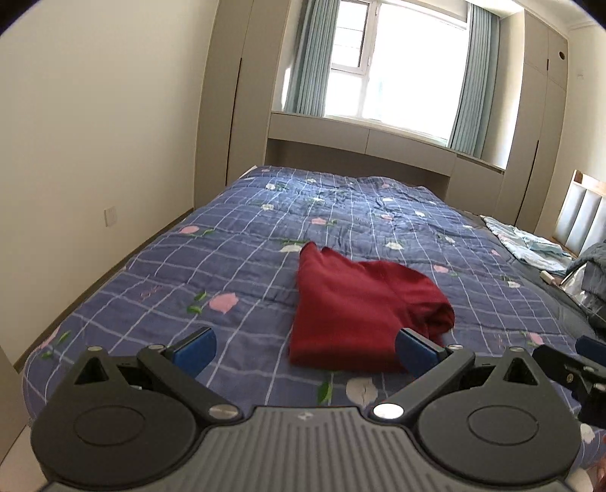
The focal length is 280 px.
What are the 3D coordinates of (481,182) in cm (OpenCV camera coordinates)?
(134.9, -62.1, 180.3)

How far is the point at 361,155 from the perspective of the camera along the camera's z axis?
1.969m

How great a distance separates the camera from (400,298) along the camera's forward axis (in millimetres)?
428

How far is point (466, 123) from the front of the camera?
197.2 centimetres

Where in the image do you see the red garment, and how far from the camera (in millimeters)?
(352, 310), 364 millimeters

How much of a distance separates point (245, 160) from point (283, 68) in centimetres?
77.6

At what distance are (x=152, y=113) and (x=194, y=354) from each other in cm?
165.8

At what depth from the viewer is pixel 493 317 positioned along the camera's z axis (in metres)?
0.465

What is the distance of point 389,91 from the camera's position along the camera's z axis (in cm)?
204.0

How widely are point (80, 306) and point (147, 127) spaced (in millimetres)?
1340

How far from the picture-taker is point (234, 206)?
79.0 cm

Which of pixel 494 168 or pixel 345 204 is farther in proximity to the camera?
pixel 494 168

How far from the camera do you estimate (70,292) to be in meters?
0.917

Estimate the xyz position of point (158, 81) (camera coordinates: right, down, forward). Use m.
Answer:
(-0.839, -1.027, 1.167)

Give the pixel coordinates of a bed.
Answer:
[235, 265]

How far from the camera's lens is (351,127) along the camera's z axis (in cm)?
176.5

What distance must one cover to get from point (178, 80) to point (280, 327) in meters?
1.760

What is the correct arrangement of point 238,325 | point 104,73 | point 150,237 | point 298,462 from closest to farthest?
point 298,462 → point 238,325 → point 104,73 → point 150,237

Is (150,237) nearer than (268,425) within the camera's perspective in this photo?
No
